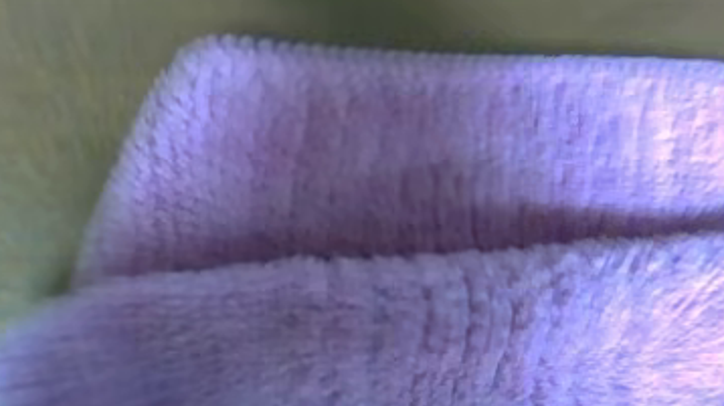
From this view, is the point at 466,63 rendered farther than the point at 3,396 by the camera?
Yes

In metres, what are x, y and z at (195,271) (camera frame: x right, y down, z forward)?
(-0.031, 0.013, 0.120)

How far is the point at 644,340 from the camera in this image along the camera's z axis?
139 mm

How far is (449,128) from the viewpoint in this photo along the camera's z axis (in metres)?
0.13

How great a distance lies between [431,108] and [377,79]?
0.038 feet

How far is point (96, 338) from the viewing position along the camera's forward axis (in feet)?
0.37

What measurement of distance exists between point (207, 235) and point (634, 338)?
3.46 inches

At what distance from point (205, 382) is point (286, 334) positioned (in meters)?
0.02

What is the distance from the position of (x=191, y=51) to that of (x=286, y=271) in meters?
0.05

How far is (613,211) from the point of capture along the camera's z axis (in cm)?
13.8

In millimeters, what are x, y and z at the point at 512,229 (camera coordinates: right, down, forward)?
(29, 5, 134)

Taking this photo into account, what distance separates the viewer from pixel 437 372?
128 millimetres

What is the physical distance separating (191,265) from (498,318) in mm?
60

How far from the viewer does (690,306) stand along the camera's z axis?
141 millimetres

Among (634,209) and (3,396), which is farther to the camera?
(634,209)

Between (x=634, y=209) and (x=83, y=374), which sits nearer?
(x=83, y=374)

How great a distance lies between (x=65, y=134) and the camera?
0.12 meters

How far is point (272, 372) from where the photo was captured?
121mm

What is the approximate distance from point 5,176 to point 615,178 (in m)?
0.12

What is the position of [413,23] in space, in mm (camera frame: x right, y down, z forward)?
(9, -35, 135)

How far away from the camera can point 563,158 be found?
136 millimetres
